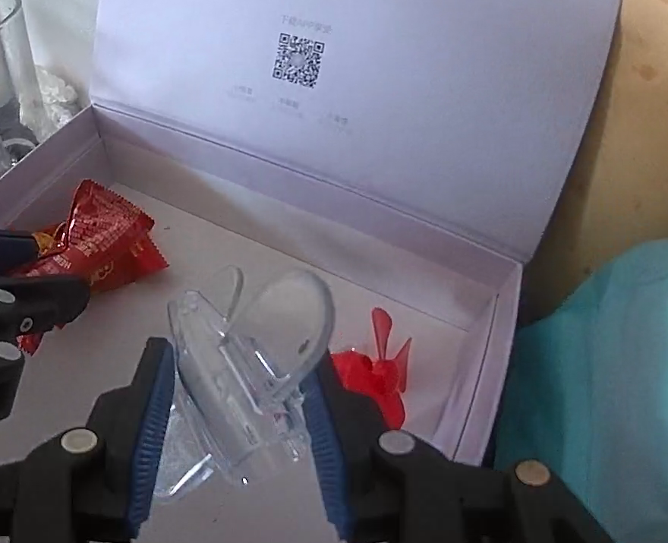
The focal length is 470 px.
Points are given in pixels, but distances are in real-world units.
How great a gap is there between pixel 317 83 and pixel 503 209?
0.285 feet

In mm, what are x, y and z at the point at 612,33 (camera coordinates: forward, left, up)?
(130, -105, 78)

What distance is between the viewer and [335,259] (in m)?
0.221

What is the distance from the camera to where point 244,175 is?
0.670ft

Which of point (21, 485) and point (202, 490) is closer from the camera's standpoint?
point (21, 485)

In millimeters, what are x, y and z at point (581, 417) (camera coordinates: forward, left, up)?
(128, -80, -46)

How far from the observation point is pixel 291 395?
0.353 ft

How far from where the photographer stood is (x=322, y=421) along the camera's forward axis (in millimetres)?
95

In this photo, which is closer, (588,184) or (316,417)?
(316,417)

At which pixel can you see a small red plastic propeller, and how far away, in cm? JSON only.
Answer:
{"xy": [378, 365], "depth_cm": 18.5}

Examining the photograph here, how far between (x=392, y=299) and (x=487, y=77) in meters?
0.113

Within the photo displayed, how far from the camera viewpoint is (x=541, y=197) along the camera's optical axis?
0.165 m

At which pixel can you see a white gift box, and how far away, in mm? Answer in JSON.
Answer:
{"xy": [488, 358], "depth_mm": 169}

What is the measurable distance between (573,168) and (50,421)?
238mm

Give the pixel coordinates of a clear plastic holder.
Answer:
(237, 342)

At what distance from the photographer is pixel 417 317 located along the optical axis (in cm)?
22.2

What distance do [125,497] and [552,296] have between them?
18.7cm

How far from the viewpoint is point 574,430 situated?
130 millimetres

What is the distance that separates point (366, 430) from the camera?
3.50 inches

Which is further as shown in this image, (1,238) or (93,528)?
(1,238)
